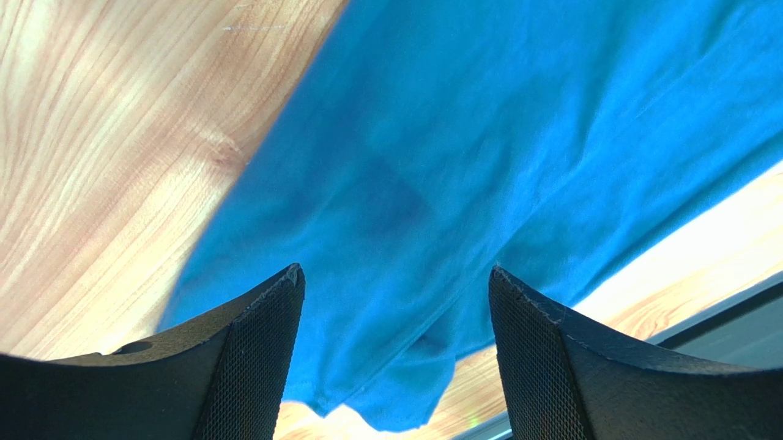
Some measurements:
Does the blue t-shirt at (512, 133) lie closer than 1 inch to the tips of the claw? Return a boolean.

false

